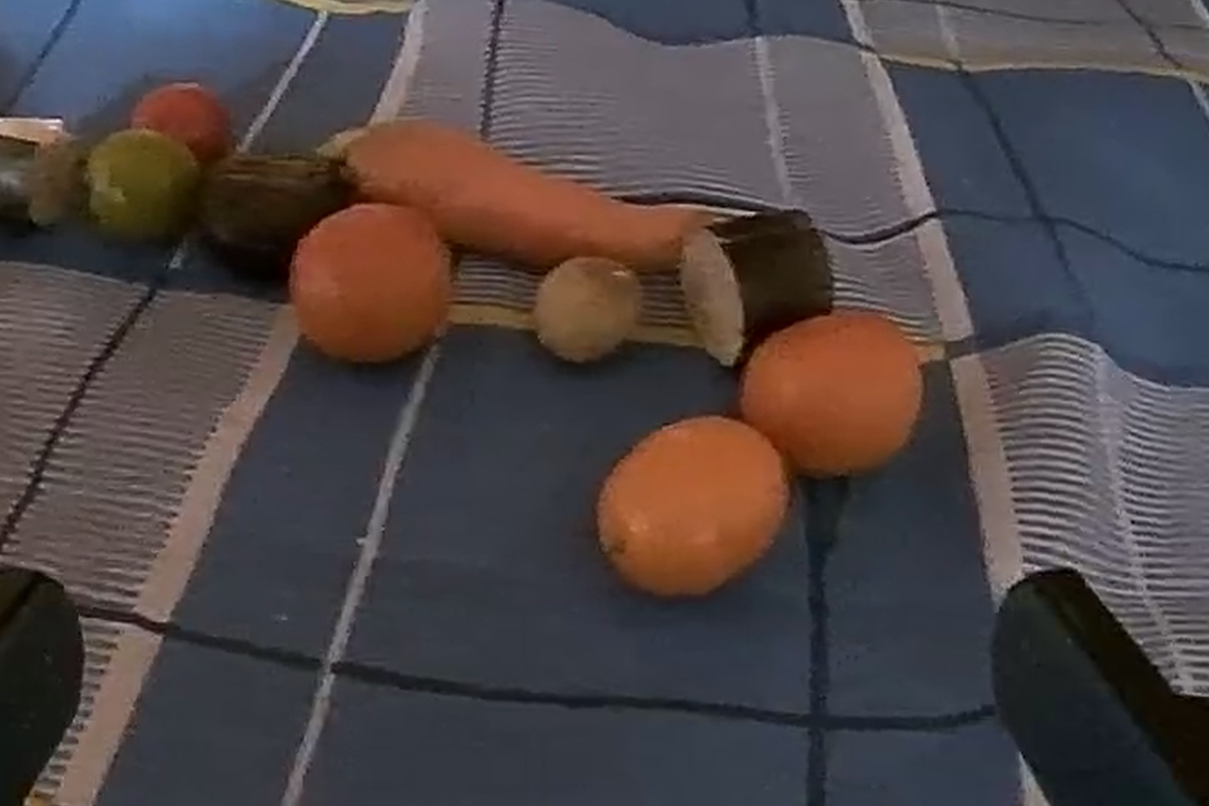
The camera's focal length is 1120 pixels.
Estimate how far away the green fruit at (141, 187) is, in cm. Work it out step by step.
Real span ≈ 3.1 cm
Endpoints: (136, 241), (148, 130)
Apparent span = √((148 − 136)² + (241 − 130)²) = 112 px
Distance = focal length × real span ÷ apparent span = 1120 × 3.1 ÷ 112 = 31.0 cm
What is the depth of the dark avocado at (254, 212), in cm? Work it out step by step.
Real span ≈ 3.9 cm
Endpoints: (215, 252), (316, 152)
Apparent span = √((316 − 215)² + (252 − 152)²) = 142 px
Distance = focal length × real span ÷ apparent span = 1120 × 3.9 ÷ 142 = 30.8 cm
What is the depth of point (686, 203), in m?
0.313
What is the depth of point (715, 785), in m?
0.181
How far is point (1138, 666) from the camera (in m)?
0.080
